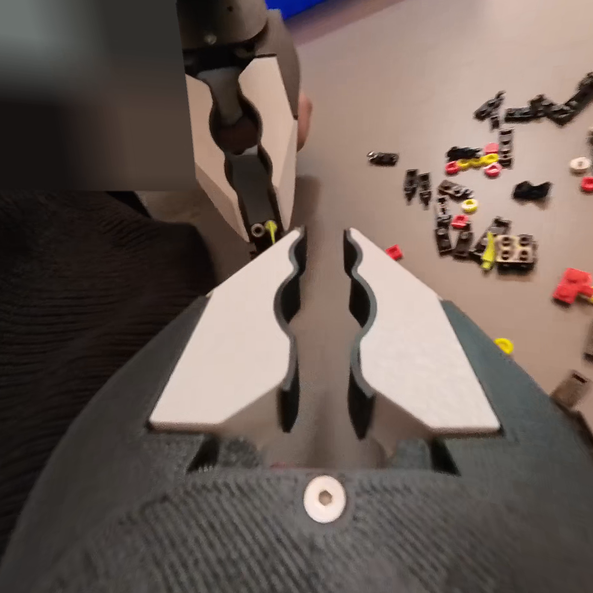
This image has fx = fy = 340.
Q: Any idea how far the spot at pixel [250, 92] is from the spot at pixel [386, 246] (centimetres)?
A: 12.0
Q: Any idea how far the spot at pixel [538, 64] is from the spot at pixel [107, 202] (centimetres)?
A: 33.8
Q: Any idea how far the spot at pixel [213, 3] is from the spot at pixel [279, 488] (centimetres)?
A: 24.0
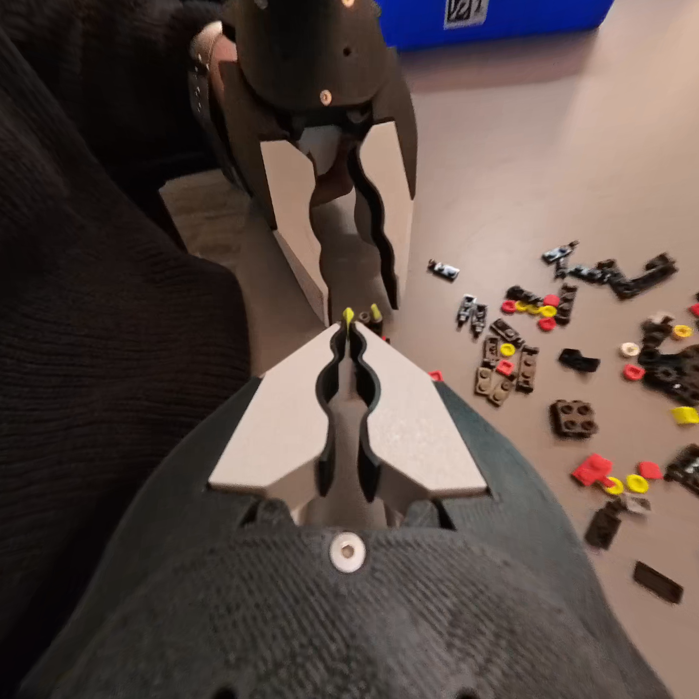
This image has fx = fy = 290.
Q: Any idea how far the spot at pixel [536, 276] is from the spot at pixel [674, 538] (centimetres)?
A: 15.3
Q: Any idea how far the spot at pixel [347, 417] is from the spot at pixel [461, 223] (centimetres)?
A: 17.2
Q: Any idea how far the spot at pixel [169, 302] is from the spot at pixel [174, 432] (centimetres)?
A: 8.4
